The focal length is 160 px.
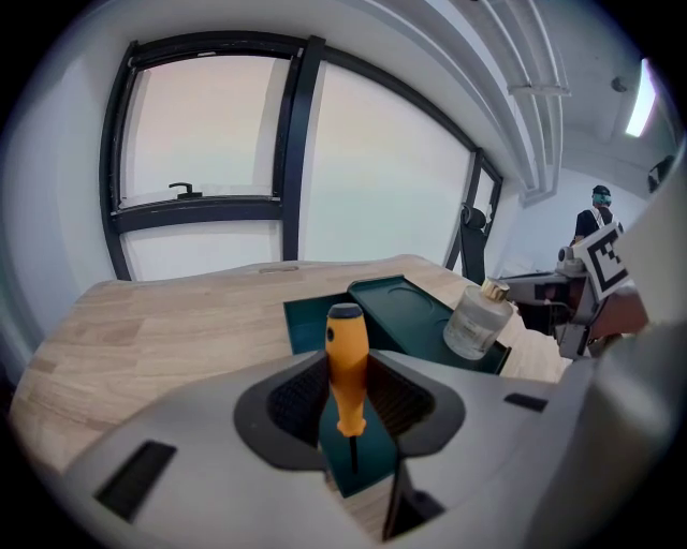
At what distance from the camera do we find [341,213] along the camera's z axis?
2.877 feet

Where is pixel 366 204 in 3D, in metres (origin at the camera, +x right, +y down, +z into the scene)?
(0.135, -0.418, 0.916)

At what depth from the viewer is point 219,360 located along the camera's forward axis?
17.6 centimetres

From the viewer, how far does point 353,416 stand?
10.2 centimetres

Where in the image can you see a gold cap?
(495, 290)

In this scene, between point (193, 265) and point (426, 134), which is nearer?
point (193, 265)

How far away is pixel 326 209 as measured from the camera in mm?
825

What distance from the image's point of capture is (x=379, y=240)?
3.565 feet

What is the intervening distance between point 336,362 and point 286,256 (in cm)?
71.0

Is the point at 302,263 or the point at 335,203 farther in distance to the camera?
the point at 335,203

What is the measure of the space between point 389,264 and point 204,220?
0.785m

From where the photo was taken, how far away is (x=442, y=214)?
130.0cm

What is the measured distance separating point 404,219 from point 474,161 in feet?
3.651

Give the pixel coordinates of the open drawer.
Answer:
[312, 323]

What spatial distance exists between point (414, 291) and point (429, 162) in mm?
1215

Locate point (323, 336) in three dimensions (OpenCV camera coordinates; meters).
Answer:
(-0.032, 0.099, 0.248)

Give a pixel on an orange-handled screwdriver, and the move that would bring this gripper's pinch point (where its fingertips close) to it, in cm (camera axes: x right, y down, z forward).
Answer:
(346,366), offset (-0.6, 0.8, -1.0)

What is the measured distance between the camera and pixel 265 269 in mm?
444

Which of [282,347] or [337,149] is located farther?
[337,149]

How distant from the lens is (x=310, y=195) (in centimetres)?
75.4
